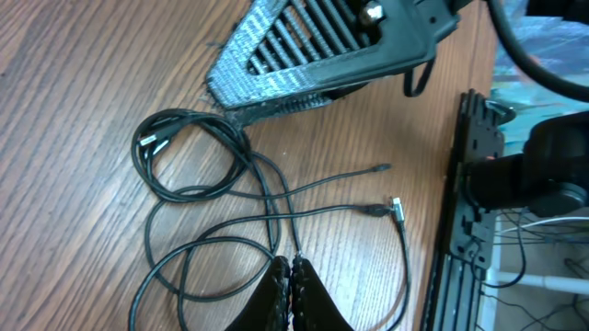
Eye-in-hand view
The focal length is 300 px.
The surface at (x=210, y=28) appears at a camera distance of 33.1 cm.
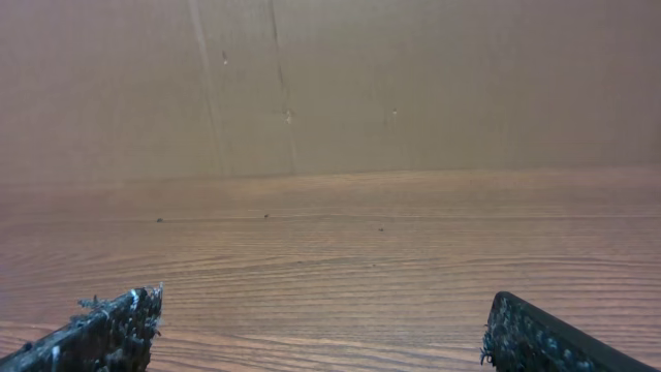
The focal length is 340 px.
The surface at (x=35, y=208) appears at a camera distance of 64.2 cm.
